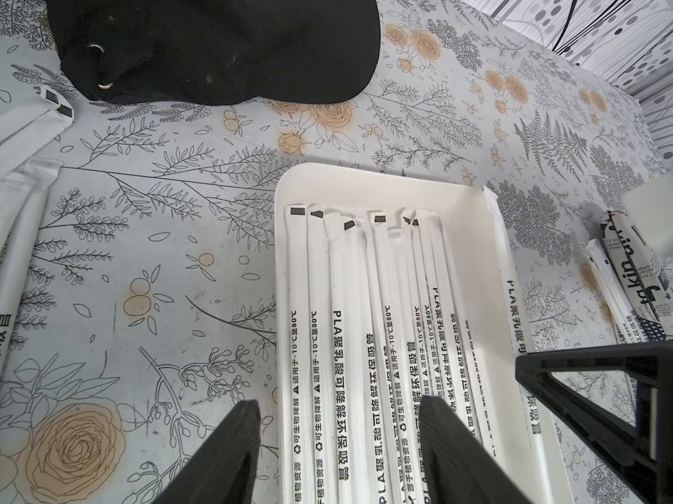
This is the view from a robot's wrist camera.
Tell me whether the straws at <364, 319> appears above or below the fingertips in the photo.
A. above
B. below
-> A
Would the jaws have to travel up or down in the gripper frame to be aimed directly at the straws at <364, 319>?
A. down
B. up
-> A
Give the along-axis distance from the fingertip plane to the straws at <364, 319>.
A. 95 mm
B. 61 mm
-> A
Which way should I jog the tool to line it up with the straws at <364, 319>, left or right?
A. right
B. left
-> A
